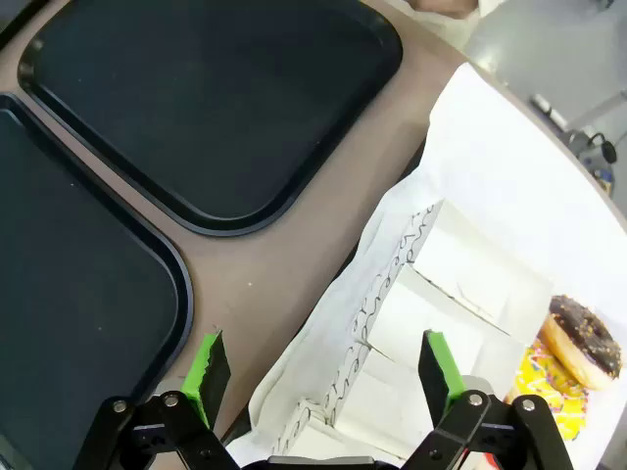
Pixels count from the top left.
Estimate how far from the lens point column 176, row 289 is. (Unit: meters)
0.237 m or so.
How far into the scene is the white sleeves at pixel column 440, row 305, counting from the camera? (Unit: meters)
Roughly 0.205 m from the viewpoint.
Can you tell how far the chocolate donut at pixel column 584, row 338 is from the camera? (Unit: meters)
Depth: 0.194 m.
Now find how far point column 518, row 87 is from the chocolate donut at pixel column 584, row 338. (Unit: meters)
It comes to 1.555 m.
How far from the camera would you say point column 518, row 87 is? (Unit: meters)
The depth is 1.323 m.
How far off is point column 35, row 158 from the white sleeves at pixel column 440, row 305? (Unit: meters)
approx 0.341 m
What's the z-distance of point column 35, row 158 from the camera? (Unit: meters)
Roughly 0.236 m.
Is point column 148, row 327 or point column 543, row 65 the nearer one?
Point column 148, row 327.
